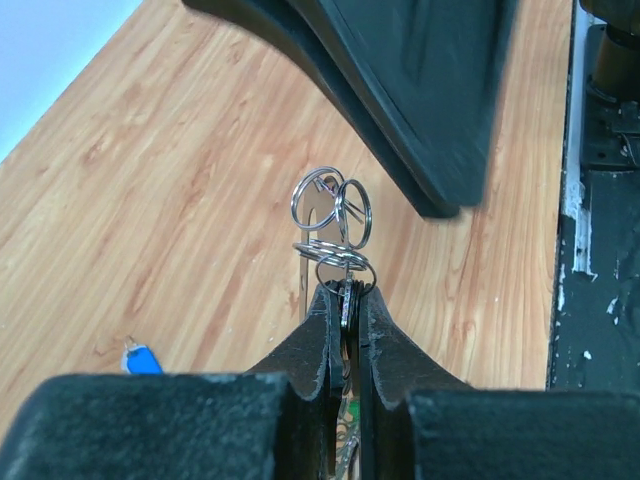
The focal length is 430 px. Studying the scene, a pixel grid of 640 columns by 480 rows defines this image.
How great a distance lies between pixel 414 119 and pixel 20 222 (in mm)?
579

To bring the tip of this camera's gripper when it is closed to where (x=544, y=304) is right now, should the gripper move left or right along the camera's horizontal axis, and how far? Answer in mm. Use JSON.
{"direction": "right", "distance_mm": 157}

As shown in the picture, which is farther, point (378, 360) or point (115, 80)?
point (115, 80)

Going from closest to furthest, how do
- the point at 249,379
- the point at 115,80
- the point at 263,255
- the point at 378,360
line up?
the point at 249,379
the point at 378,360
the point at 263,255
the point at 115,80

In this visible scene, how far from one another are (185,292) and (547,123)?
1.247 ft

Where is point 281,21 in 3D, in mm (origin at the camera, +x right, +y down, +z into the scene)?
(-11, -65, 129)

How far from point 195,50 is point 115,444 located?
2.329 ft

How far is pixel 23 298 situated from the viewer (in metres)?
0.470

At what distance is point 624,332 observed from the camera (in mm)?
280

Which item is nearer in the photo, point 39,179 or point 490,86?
point 490,86

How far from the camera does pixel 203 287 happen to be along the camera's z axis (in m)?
0.411

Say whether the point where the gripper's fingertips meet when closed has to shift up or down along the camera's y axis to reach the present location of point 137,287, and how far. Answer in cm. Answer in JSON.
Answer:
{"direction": "down", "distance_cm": 2.7}

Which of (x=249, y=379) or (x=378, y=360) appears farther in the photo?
(x=378, y=360)

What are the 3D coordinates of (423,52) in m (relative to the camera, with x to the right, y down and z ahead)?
(0.026, -0.048, 0.108)

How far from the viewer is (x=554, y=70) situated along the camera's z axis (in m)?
0.435

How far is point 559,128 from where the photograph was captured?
39.3 centimetres

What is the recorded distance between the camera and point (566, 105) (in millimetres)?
408

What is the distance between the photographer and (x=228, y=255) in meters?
0.423

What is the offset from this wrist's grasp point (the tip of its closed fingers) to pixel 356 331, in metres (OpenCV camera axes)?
(-0.002, 0.003, -0.046)

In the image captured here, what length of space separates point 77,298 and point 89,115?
0.311 meters

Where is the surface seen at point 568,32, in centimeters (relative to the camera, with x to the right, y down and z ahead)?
(27.8, -23.2, 46.0)

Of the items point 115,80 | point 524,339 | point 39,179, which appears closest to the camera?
point 524,339

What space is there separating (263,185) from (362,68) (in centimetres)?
36.2

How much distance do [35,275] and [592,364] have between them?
0.533 metres

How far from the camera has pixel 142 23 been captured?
2.478 ft

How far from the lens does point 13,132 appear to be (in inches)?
25.94

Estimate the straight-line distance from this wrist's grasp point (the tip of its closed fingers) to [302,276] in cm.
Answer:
23.8
